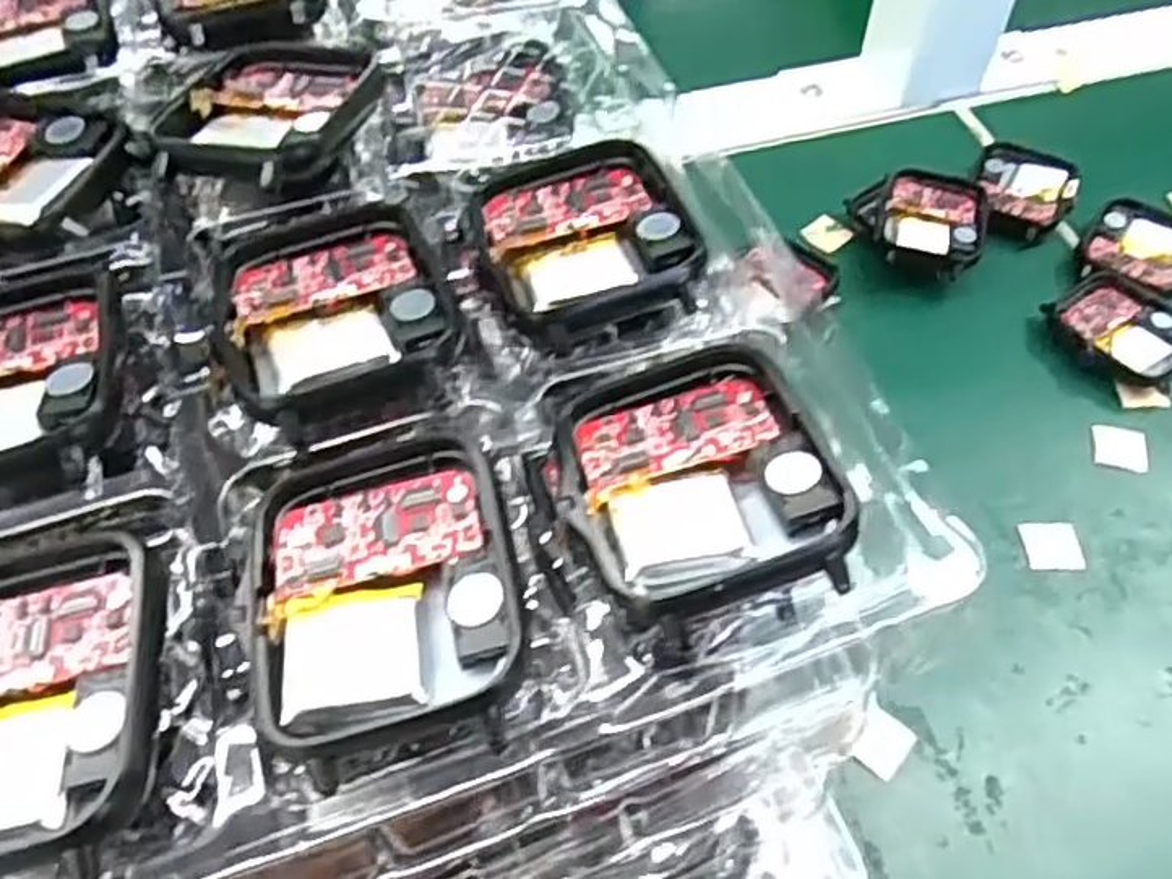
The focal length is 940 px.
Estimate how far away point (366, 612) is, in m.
0.128
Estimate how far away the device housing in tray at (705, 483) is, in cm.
14.0
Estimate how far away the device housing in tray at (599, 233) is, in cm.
17.0
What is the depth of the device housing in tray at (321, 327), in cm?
15.9
